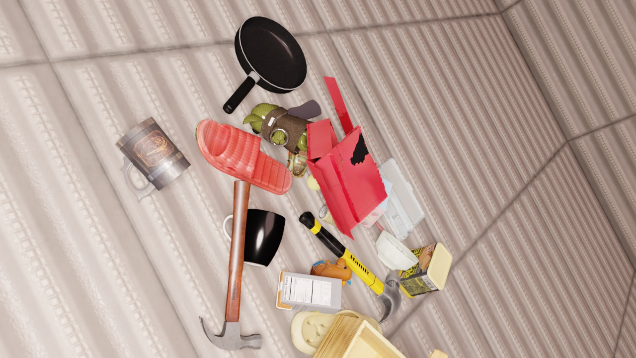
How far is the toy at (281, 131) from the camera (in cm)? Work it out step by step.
Edges: (244, 117), (307, 150)
Real size: about 15.8 cm
Size in the image = sqrt((307 - 244)^2 + (150 - 117)^2) = 71 px
Focal length: about 460 px
Distance from the camera = focal length * real size / size in the image = 460 * 15.8 / 71 = 102.4 cm
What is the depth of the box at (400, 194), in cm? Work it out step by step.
Edges: (379, 165), (412, 231)
Real size: about 20.6 cm
Size in the image = sqrt((412 - 379)^2 + (231 - 165)^2) = 74 px
Distance from the camera = focal length * real size / size in the image = 460 * 20.6 / 74 = 128.1 cm
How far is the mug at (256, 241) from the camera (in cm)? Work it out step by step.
Edges: (222, 227), (284, 227)
Real size: about 12.2 cm
Size in the image = 284 - 222 = 62 px
Distance from the camera = focal length * real size / size in the image = 460 * 12.2 / 62 = 90.5 cm
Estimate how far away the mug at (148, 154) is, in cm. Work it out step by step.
Edges: (127, 132), (166, 185)
Real size: about 11.6 cm
Size in the image = sqrt((166 - 127)^2 + (185 - 132)^2) = 66 px
Distance from the camera = focal length * real size / size in the image = 460 * 11.6 / 66 = 80.8 cm
